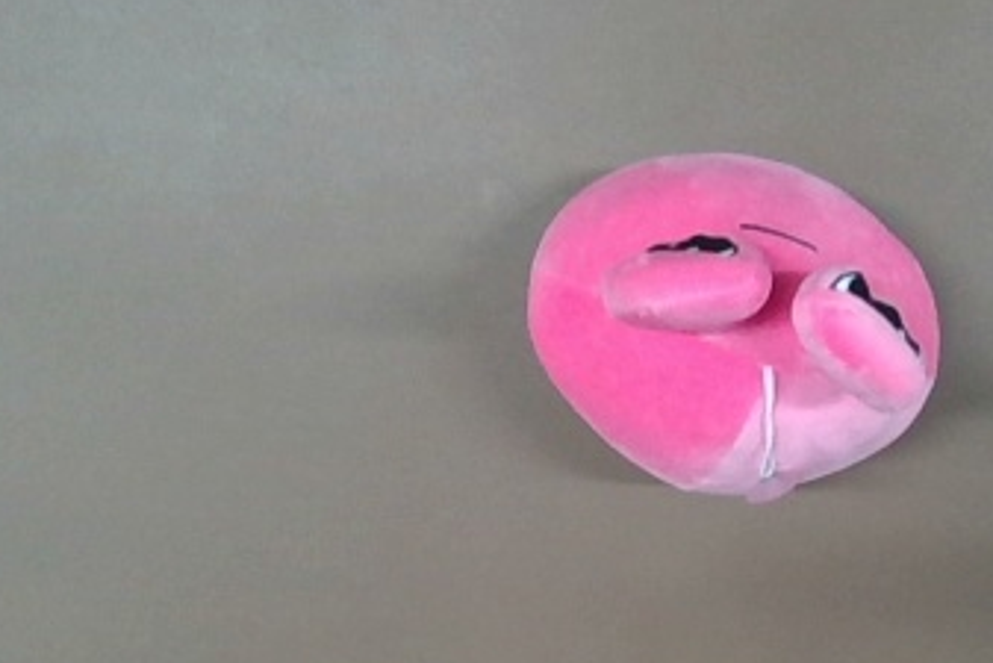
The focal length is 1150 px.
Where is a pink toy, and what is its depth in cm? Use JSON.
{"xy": [729, 322], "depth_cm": 41.7}
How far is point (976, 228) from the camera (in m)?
0.56
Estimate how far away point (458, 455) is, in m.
0.60
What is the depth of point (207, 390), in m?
0.59
